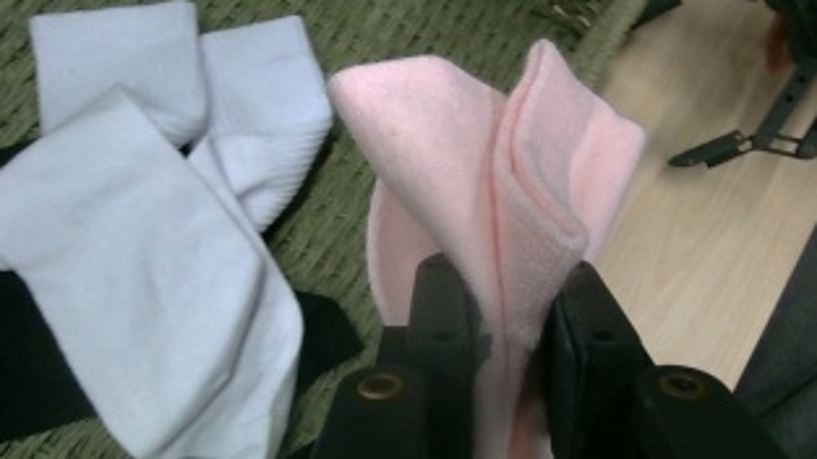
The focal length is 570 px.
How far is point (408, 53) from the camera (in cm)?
29.5
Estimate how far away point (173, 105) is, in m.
0.245
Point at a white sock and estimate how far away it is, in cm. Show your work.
Location: (144, 267)
Endpoints: (37, 145), (273, 450)
Span in the image = √((273 − 37)² + (450 − 145)²) = 386 px
True span ≈ 15.6 cm
Distance = focal length × true span / span in the image = 570 × 15.6 / 386 = 23.0 cm
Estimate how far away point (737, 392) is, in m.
0.419
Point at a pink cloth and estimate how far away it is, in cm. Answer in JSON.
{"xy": [502, 170], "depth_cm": 9.5}
